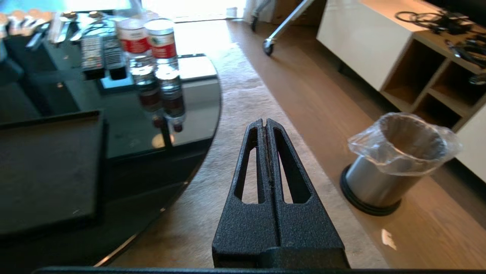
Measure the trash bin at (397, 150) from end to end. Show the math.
True size ≈ 36.8 cm
Opposite edges: (346, 197), (427, 123)
Size in the image = √((427 - 346)² + (197 - 123)²) = 110 px
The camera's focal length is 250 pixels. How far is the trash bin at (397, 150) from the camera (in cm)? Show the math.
Distance from the camera = focal length · true size / size in the image = 250 · 36.8 / 110 = 83.6 cm
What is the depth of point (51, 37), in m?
0.76
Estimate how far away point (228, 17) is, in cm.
203.3
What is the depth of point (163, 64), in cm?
60.6
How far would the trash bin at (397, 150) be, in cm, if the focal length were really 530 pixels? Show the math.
Distance from the camera = focal length · true size / size in the image = 530 · 36.8 / 110 = 177.3 cm
